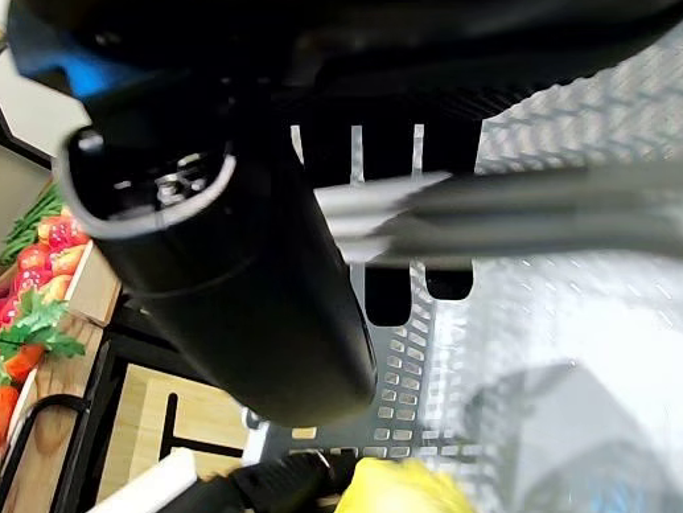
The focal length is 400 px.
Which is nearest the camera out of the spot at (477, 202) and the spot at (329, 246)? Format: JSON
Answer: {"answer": "spot at (329, 246)"}
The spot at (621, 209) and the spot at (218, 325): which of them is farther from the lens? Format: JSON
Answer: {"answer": "spot at (621, 209)"}
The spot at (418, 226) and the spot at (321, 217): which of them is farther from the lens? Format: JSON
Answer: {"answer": "spot at (418, 226)"}
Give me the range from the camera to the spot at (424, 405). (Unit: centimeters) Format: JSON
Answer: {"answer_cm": 34.6}
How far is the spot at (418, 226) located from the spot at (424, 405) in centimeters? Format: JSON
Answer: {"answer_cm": 27.7}
